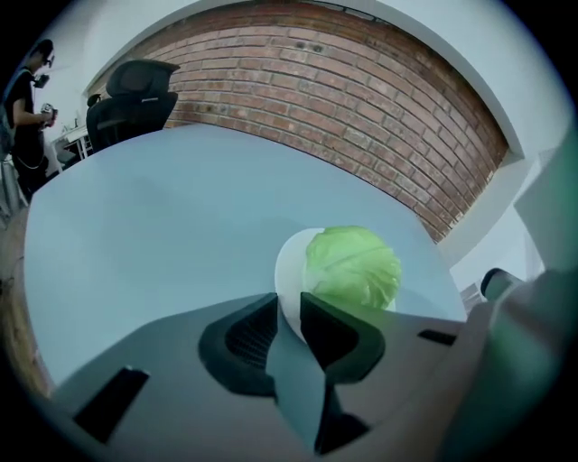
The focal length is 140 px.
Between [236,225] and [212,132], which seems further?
[212,132]

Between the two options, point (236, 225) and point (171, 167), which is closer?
point (236, 225)

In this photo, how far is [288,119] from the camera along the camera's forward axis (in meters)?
0.471

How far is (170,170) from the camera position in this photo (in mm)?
193

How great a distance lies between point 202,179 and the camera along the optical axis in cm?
20.3

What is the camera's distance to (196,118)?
0.530 m

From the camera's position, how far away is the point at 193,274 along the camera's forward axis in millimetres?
102

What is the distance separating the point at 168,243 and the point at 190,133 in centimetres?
53.3

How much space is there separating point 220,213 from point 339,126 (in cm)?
54.8

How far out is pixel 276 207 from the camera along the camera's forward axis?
0.672 feet

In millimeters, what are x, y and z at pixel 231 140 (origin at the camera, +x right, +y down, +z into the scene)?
(-199, -307, 404)

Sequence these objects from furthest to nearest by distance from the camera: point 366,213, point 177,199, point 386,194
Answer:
point 386,194, point 366,213, point 177,199

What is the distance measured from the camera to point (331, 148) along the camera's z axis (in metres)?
0.499

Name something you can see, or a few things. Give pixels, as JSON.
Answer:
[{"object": "black office chair", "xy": [135, 89]}, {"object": "cabbage", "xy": [353, 265]}, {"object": "person", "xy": [23, 98]}, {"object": "brick wall", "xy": [361, 98]}]

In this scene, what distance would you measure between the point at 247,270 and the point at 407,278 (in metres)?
0.256

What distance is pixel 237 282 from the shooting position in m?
0.111

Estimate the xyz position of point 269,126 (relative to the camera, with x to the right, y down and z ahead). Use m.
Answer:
(-0.083, -0.440, 0.504)

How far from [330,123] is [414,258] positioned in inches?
20.98
